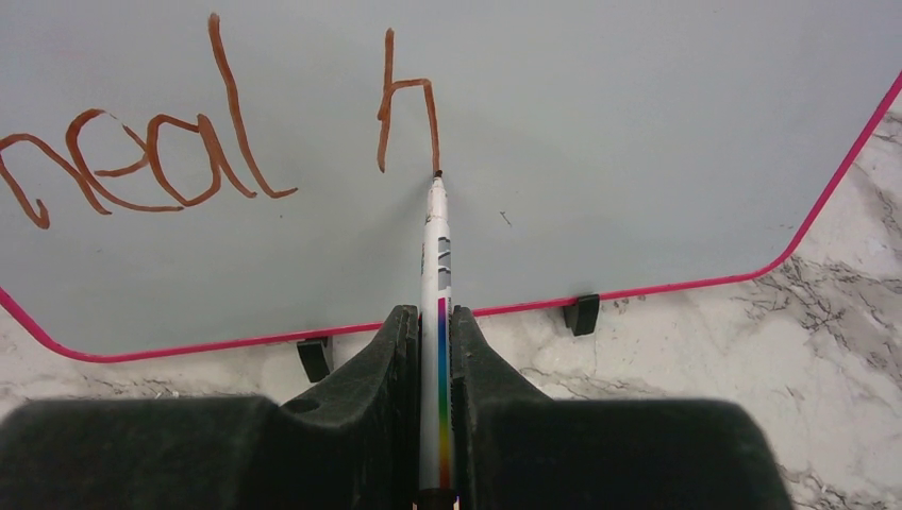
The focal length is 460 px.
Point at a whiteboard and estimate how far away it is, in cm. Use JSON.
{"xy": [652, 122], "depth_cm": 20.5}
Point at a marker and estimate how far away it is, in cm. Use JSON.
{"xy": [439, 366], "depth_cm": 9.3}
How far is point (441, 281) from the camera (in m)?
0.151
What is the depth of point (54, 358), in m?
0.258
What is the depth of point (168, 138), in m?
0.180
